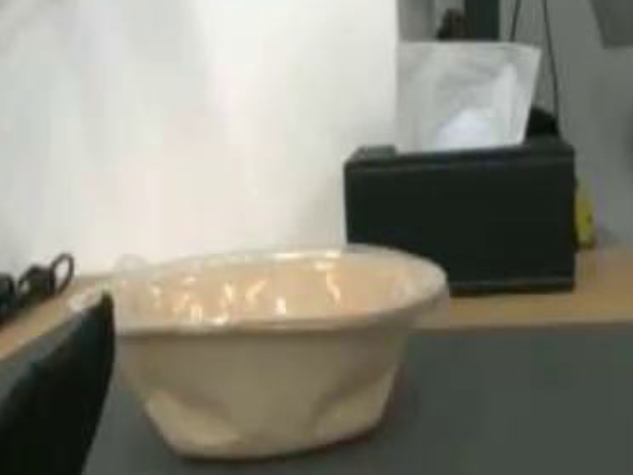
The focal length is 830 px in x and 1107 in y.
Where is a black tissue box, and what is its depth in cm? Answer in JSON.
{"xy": [489, 215], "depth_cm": 71.0}
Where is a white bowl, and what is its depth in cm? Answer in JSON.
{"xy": [257, 354], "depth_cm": 42.3}
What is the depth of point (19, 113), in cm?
90.9
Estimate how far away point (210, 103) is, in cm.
87.9
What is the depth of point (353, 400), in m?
0.457
